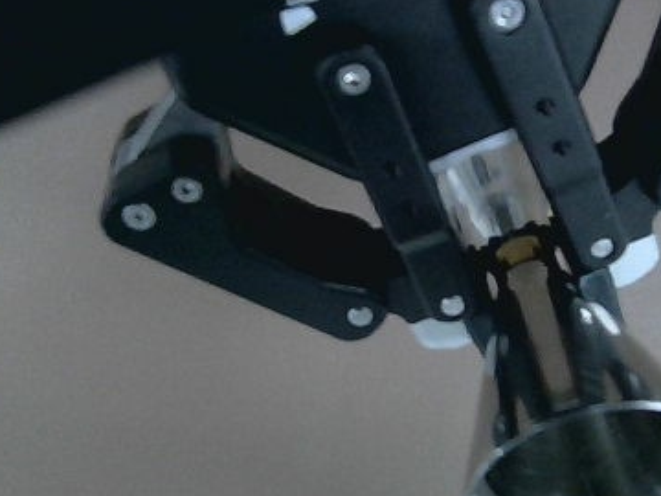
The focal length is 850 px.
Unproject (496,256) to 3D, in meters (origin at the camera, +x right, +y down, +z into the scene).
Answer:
(0.037, 0.002, 0.186)

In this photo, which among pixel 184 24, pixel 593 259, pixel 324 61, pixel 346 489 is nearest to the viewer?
pixel 184 24

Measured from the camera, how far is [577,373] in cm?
14.2

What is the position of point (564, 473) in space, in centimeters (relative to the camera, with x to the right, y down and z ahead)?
(4.5, 4.4, 16.1)

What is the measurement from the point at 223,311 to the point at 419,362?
4.21 inches

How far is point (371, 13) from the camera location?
14.7 cm

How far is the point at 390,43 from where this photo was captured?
15.0 centimetres

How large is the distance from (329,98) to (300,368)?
12.55 inches

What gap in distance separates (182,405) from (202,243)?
1.028 ft

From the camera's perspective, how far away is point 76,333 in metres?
0.449

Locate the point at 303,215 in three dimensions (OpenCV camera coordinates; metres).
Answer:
(-0.006, -0.007, 0.187)

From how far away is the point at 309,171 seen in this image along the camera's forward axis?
16.52 inches

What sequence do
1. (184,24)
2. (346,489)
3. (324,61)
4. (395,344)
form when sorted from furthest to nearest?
1. (346,489)
2. (395,344)
3. (324,61)
4. (184,24)

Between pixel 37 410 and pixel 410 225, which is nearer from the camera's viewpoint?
pixel 410 225

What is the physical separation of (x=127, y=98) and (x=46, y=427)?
0.604 feet

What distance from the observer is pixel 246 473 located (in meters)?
0.476

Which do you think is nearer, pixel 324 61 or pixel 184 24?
pixel 184 24

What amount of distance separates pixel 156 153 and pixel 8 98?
72mm

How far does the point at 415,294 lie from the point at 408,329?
10.72 inches

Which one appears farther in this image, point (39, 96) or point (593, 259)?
point (593, 259)

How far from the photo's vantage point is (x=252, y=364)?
17.86 inches

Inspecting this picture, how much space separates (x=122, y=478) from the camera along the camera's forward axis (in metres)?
0.477

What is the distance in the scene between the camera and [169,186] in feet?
0.519
